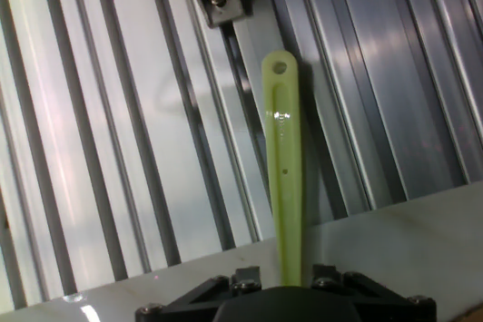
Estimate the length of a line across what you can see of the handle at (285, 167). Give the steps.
Real span ≈ 2.3 cm
Opposite edges: (268, 169), (302, 167)
Span in pixels = √((302 - 268)² + (169 - 167)²) = 34 px
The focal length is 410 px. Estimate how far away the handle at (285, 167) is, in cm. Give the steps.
Distance = focal length × real span / span in pixels = 410 × 2.3 / 34 = 27.7 cm
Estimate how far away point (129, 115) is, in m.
0.293
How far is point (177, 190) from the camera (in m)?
0.286
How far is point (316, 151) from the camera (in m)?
0.277
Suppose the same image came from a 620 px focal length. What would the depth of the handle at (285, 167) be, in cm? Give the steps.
Distance = focal length × real span / span in pixels = 620 × 2.3 / 34 = 41.9 cm
